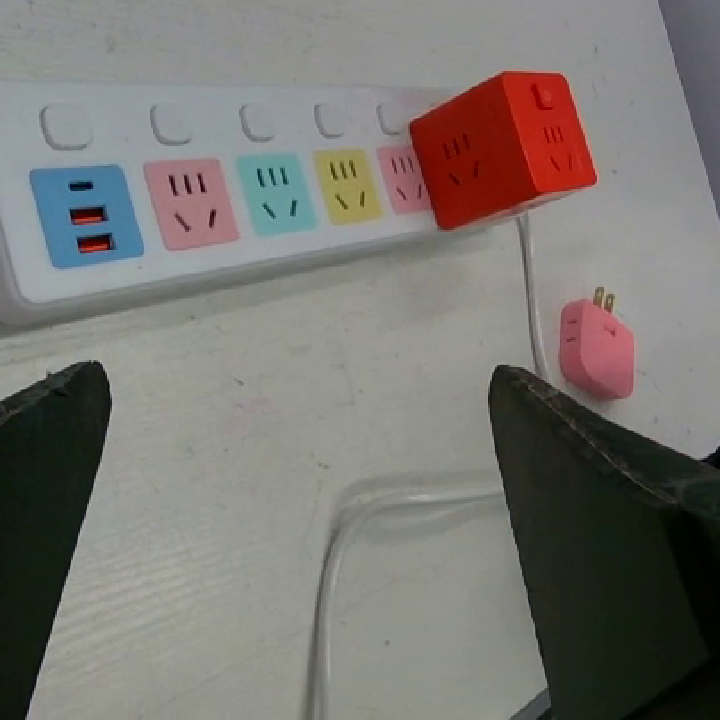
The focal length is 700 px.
### If the plug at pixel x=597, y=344 is the target, is a leftward correction in the camera view the wrong move?
yes

### If a left-to-right scan line sweeps across the photo, does it pass the gripper before or after the white power strip?
after

### If the two objects were actually the same size, which would look smaller in the image, the plug or the white power strip?
the plug

### Towing the plug and the white power strip away from the lens together, is the plug the trailing one?
no

### Sideways bump of the white power strip with the gripper: leading edge is left or right, camera view?
left

### Taking the plug as zero, is the gripper's sideways error toward the camera's left or right?
left

